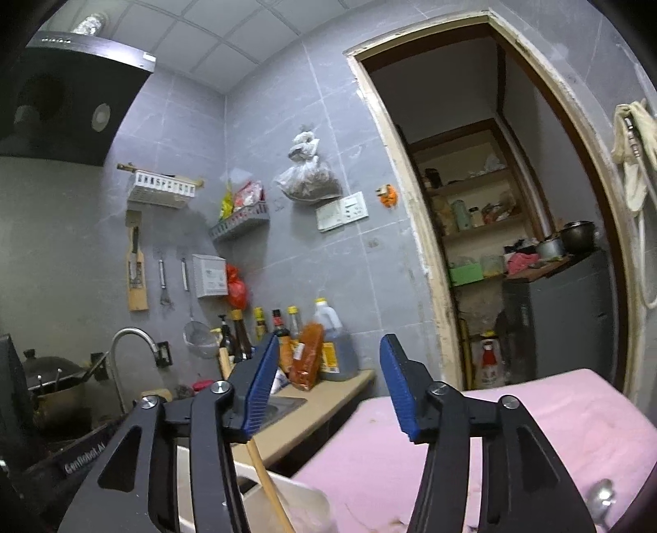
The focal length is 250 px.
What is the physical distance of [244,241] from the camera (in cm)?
102.3

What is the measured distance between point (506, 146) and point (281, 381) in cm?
213.3

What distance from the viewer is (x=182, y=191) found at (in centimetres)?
75.6

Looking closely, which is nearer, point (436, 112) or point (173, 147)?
point (173, 147)

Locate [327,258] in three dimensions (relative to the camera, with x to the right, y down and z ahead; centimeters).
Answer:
(0.6, -5.0, 81.7)

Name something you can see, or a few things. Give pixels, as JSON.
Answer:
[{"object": "pink cloth", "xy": [573, 427]}]

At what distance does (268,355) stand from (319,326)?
2.026 feet

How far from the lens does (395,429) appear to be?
1.114 feet

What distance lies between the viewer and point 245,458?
0.319 m

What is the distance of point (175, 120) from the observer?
0.871 metres

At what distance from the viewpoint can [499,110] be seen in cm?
126.6

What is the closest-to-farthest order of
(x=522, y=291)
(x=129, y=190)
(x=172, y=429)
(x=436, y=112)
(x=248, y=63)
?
(x=172, y=429)
(x=129, y=190)
(x=522, y=291)
(x=248, y=63)
(x=436, y=112)

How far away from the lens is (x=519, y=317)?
0.923 m

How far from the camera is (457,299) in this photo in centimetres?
173.2

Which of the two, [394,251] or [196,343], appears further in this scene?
[196,343]

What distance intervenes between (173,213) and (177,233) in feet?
0.271

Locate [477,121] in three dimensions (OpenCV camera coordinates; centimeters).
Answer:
(123.4, -124.2, 149.4)

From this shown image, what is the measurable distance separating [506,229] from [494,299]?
0.547 metres
